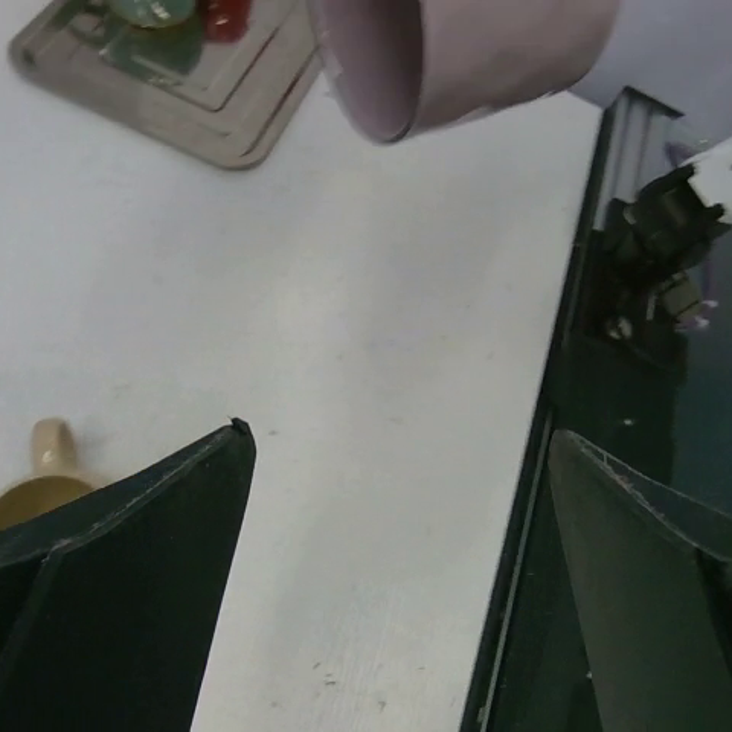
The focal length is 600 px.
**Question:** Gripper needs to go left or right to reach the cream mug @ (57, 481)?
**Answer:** left

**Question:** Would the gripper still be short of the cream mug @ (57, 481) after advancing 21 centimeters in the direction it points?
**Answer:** no

